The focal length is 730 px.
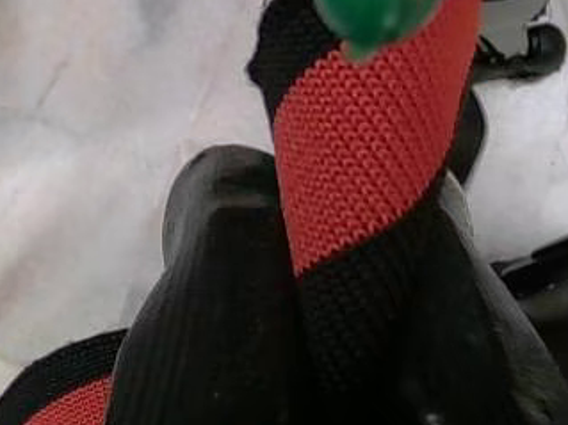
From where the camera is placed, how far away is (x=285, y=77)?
61 millimetres

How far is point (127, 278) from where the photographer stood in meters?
0.829

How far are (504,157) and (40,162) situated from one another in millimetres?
534

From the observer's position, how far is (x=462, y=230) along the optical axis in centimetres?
6.8

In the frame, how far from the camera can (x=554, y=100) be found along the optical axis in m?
0.763

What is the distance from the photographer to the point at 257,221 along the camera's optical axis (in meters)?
0.068

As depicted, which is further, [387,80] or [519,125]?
[519,125]

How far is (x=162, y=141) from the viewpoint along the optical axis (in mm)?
838

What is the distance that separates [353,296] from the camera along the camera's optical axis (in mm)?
60

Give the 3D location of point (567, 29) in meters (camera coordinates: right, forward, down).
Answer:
(0.305, 0.768, -0.198)

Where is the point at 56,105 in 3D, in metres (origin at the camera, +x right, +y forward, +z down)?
(-0.279, 0.858, -0.131)

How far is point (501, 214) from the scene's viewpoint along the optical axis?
29.85 inches

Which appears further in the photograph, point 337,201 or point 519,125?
point 519,125

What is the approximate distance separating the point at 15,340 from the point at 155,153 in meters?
0.271

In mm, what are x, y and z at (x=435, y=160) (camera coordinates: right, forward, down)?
(13, 61, -4)

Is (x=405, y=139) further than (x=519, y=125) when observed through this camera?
No

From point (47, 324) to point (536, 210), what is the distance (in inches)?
21.92

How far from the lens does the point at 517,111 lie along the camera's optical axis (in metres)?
0.765

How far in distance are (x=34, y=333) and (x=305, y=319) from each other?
0.839m

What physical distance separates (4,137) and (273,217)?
0.870m

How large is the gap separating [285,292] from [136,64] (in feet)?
2.724
